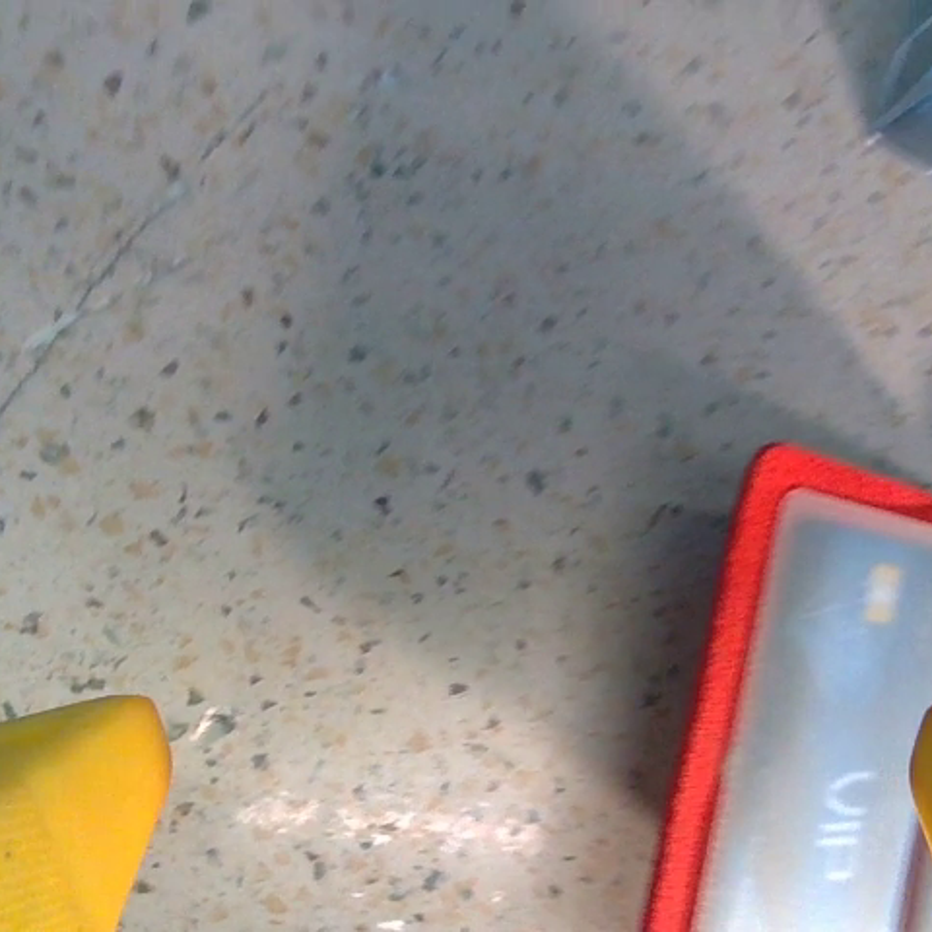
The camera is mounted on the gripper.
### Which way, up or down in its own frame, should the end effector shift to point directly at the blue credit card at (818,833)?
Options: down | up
down

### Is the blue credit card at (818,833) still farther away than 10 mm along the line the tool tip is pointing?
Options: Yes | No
Yes

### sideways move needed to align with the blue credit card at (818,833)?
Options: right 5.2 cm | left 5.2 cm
right 5.2 cm

